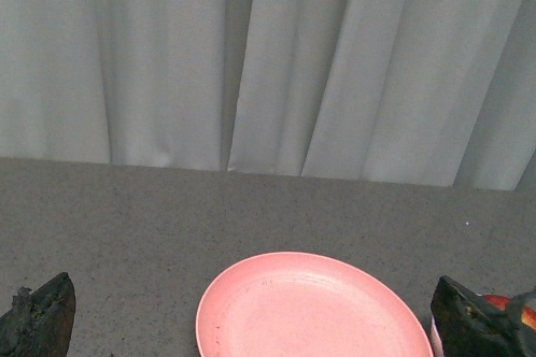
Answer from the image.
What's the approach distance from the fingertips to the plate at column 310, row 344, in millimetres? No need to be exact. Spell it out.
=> two hundred twenty-four millimetres
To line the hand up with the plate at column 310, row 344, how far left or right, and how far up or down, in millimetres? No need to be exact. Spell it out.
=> ninety millimetres right, two hundred sixty-three millimetres down
